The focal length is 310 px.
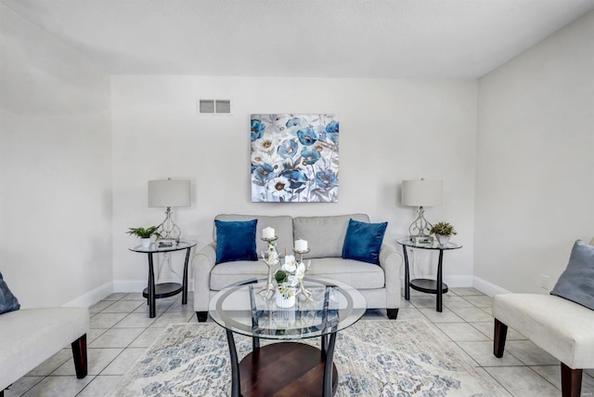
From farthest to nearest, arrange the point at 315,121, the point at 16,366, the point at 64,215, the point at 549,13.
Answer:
the point at 315,121, the point at 64,215, the point at 549,13, the point at 16,366

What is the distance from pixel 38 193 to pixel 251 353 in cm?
228

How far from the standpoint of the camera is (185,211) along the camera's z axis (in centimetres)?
372

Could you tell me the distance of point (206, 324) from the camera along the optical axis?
2801 millimetres

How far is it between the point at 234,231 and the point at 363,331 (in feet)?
5.05

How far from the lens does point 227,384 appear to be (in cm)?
190

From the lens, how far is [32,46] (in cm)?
260

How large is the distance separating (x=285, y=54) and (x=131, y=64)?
5.68 feet

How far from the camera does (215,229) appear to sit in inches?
137

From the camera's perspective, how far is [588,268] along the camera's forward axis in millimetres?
1938

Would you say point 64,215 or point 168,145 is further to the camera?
point 168,145

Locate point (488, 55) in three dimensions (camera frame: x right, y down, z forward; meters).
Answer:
(1.98, -1.48, 3.16)

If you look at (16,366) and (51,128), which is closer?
(16,366)

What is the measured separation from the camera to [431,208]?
152 inches

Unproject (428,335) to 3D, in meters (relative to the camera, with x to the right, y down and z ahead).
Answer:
(1.10, 1.14, 2.57)

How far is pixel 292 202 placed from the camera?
12.3ft

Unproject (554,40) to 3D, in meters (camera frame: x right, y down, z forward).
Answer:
(2.29, -1.40, 2.72)

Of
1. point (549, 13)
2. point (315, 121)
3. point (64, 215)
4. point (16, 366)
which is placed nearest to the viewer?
point (16, 366)

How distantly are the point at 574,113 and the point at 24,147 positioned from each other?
452 cm

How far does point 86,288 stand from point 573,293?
4.21 metres

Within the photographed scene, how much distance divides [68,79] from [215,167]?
1655mm

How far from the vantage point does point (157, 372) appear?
2.04 m
